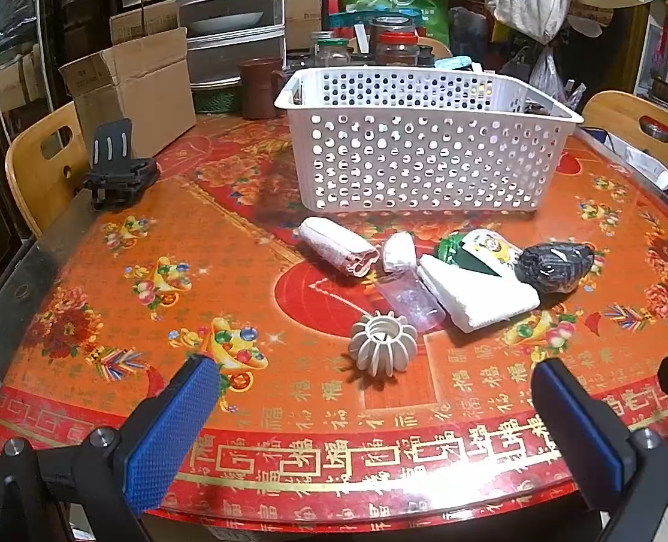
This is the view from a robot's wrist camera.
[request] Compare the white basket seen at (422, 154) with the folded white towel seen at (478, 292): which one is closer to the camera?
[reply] The folded white towel is closer.
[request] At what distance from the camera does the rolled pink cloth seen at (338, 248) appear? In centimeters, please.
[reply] 30.1 cm from the camera.
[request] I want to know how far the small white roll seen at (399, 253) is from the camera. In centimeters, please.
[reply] The small white roll seen at (399, 253) sits about 29.7 cm away.
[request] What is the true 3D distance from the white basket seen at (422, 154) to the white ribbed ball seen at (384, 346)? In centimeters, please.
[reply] Roughly 18.5 cm.
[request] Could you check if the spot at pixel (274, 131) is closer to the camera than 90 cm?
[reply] yes
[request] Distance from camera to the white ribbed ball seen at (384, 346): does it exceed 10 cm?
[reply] yes
